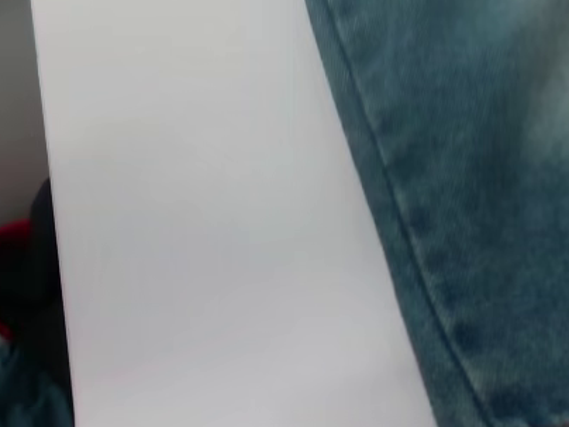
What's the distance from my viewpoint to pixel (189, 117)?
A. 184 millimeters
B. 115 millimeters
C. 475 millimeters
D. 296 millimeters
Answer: D. 296 millimeters
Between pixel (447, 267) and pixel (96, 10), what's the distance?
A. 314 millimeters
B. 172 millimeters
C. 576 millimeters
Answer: B. 172 millimeters
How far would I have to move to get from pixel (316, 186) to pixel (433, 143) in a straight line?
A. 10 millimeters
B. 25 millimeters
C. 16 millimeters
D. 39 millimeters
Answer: D. 39 millimeters
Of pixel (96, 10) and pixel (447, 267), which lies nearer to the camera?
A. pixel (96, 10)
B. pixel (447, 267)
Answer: B. pixel (447, 267)
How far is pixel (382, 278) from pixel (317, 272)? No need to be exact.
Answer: 20 millimeters
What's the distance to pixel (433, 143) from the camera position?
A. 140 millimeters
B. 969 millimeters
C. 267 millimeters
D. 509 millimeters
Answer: C. 267 millimeters
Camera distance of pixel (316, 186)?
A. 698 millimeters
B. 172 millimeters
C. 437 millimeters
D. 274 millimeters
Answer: D. 274 millimeters
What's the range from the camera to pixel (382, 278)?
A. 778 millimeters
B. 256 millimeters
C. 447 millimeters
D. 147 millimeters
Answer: B. 256 millimeters
